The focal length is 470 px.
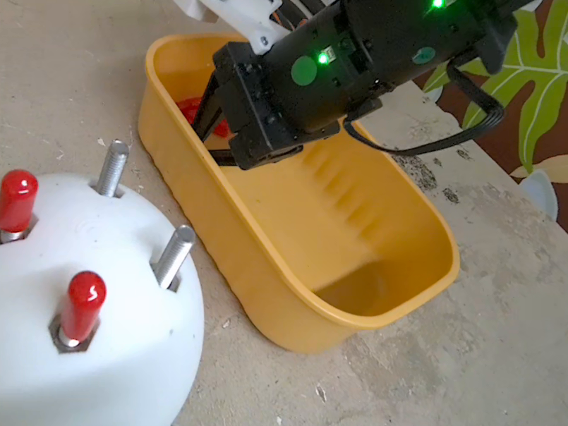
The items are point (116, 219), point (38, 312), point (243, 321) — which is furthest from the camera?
point (243, 321)

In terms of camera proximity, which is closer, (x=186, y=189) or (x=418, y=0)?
(x=418, y=0)

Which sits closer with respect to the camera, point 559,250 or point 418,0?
point 418,0

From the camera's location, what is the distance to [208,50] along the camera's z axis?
389mm

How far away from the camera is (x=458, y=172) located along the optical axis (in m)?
0.588

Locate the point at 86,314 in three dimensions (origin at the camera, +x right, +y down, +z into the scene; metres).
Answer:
(-0.056, 0.027, 0.126)

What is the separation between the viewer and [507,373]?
41.8 cm

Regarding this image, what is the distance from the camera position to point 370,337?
1.198ft

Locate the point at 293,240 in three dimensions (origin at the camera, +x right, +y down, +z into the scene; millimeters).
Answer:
(4, 19, 380)

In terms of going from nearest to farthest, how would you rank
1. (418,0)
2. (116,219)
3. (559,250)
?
(116,219)
(418,0)
(559,250)

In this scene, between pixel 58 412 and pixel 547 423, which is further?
pixel 547 423

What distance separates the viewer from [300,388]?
308 mm

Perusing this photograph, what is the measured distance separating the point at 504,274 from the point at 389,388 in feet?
0.695

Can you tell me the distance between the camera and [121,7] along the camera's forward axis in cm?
46.5

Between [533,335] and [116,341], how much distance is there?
1.362 feet

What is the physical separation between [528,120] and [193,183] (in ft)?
1.750

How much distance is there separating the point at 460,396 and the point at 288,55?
257mm

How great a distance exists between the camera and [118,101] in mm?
378

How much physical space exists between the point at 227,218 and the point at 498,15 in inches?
6.51

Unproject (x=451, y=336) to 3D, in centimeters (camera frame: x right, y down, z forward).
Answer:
(12.2, 8.9, 41.1)

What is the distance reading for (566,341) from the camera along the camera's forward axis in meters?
0.487

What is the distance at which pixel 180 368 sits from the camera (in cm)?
17.0

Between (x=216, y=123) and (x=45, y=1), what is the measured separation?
23.8 cm
